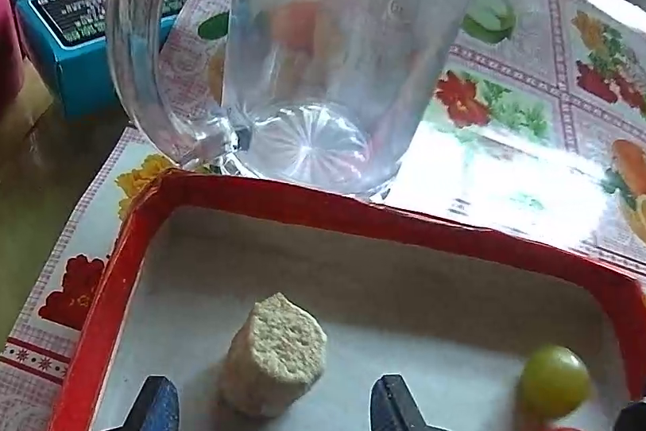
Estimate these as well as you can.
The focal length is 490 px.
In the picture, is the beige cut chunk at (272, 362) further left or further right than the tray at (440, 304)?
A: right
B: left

B

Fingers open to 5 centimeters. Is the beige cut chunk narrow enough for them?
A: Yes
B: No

A

